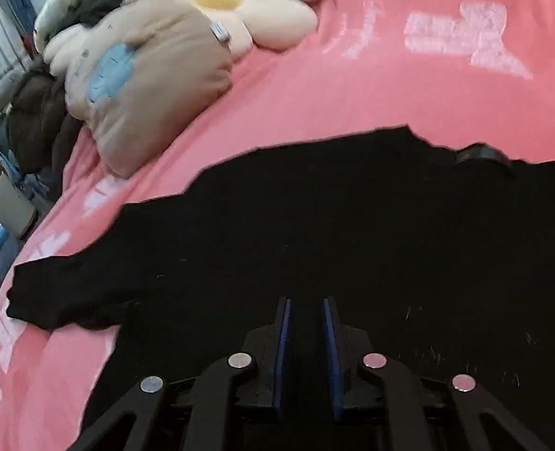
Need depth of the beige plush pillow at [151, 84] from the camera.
339 mm

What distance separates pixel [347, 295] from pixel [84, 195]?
505 mm

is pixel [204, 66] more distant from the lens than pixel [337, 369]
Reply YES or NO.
YES

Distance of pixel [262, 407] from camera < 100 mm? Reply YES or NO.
YES

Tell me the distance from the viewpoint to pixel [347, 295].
140 mm

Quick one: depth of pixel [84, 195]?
447 mm

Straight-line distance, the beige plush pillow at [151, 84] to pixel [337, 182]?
311 mm

